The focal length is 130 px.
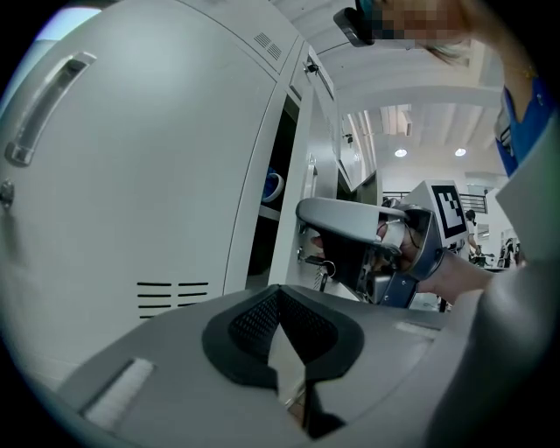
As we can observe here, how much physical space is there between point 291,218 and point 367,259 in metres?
0.11

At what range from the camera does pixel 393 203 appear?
0.467 ft

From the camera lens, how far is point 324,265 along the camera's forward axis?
0.16 meters

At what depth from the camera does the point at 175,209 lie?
0.309 feet

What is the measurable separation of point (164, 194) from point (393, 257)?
0.732ft

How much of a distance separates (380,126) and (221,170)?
590.4cm

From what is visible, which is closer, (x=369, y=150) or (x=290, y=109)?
(x=290, y=109)

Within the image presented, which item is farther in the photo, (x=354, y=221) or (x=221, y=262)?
(x=221, y=262)

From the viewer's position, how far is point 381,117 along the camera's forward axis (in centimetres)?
306.5

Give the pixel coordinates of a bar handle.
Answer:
(44,105)

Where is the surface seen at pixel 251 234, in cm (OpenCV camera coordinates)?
(-3.5, 1.6, 15.9)

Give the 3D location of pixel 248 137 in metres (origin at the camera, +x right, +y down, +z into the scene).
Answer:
(-0.040, -0.103, 0.143)

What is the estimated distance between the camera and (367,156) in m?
4.75

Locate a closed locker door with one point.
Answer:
[148,174]

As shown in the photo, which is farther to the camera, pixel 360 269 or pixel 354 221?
pixel 360 269

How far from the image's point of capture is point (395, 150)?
13.502 feet

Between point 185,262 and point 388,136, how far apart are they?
21.200 feet

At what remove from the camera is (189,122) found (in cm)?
9.1

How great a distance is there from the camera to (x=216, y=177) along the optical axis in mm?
120
